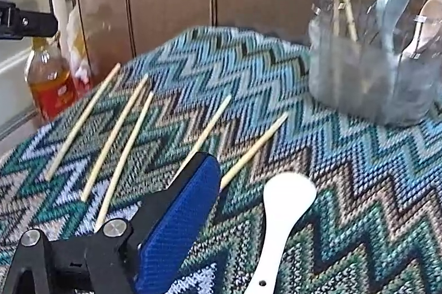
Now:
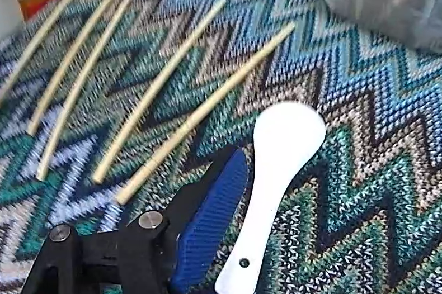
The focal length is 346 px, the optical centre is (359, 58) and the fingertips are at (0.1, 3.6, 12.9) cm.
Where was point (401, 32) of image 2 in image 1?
[373, 113]
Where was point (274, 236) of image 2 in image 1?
[283, 265]
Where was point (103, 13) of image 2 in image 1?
[131, 107]
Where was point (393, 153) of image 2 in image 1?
[369, 204]
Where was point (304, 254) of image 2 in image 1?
[306, 276]
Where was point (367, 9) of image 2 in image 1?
[344, 98]
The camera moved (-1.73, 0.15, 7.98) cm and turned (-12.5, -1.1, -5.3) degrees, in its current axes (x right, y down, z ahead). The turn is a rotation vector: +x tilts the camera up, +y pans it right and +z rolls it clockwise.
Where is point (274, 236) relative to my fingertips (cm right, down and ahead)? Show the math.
In image 1: (283, 265)
Lens distortion: too large to triangulate
Depth: about 15.8 cm
Right of the camera: about -4.4 cm
Down from the camera: about 9.2 cm
Offset = (right, down, depth) - fingertips = (-4.4, 9.2, 15.8) - (0.1, 3.6, 12.9) = (-4.5, 5.6, 2.9) cm
Between the fingers? no
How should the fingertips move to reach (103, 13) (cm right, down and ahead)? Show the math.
In image 1: (131, 107)
Lens distortion: too large to triangulate
Depth: about 24.4 cm
Right of the camera: about -22.9 cm
Down from the camera: about -4.0 cm
Offset = (right, down, depth) - fingertips = (-22.9, -4.0, 24.4) - (0.1, 3.6, 12.9) = (-23.0, -7.6, 11.5) cm
Between the fingers? no
